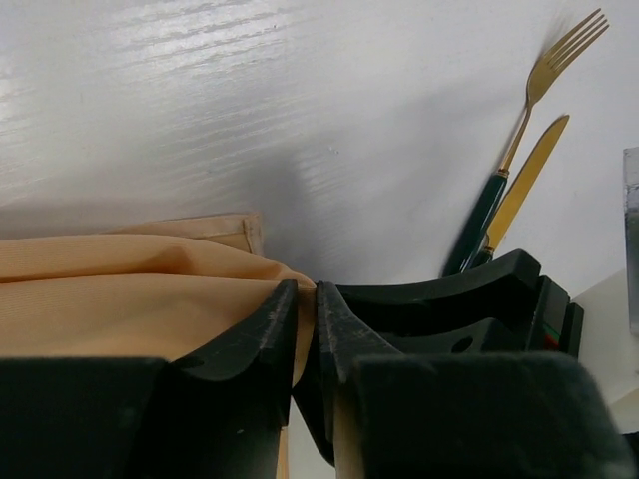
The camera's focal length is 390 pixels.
[request] how far left-right is the gold blade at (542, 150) relative to the hand
Roughly is fine.
[reply] Right by 16 cm
[request] What lateral offset do the fingertips have to make up to be aligned with the gold fork at (562, 54)? Roughly is fine.
[reply] Right by 16 cm
[request] How far in front of the tool tip does the gold fork at (562, 54) sit along the gripper's pointing direction, ignoring sideways offset? Roughly is fine.
[reply] 17 cm
[request] How much more forward travel do the fingers need to be level with the dark handle at (475, 227)? Roughly is fine.
[reply] 9 cm
[request] hmm, the dark handle at (475, 227)... left of my hand or right?
[reply] Right
